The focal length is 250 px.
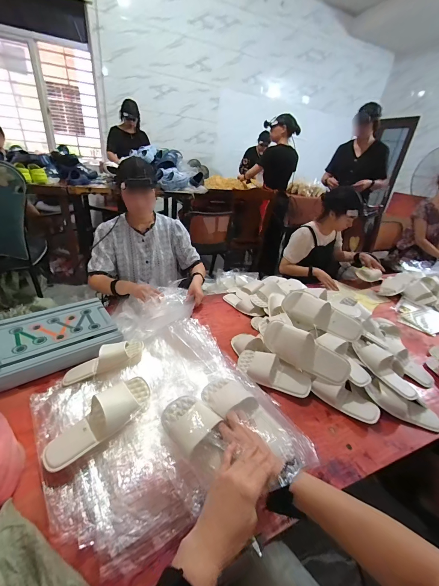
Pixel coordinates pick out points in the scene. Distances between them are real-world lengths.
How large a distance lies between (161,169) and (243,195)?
0.663 meters

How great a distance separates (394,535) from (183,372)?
519 mm

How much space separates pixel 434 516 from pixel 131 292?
1348 millimetres

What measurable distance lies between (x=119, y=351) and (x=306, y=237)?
3.627 feet

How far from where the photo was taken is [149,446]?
1.778 ft

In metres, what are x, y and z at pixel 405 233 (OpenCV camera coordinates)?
(1.316, -0.418, 1.764)

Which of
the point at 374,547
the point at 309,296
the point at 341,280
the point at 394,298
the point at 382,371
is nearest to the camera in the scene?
the point at 374,547

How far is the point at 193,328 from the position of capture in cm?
80.3

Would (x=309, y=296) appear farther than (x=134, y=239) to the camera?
No

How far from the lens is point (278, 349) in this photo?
0.802 m

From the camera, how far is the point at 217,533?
31.1 centimetres

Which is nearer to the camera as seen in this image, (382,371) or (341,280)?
(382,371)

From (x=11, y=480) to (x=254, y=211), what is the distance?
6.612 feet

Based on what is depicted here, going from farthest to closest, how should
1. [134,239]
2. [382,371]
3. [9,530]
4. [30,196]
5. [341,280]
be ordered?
[30,196]
[341,280]
[134,239]
[382,371]
[9,530]

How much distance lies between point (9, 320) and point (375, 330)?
1330 mm

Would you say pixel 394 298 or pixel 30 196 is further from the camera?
pixel 30 196

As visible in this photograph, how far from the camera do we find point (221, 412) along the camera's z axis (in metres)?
0.582

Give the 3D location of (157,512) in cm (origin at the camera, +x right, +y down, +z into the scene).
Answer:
(-11.9, 42.3, 48.2)

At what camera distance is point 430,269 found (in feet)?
5.210

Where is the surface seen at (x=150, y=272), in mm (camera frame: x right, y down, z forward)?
(-332, -101, 1210)

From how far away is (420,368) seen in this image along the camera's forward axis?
0.889 m

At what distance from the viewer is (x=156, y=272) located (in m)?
1.220

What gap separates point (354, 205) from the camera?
4.003ft
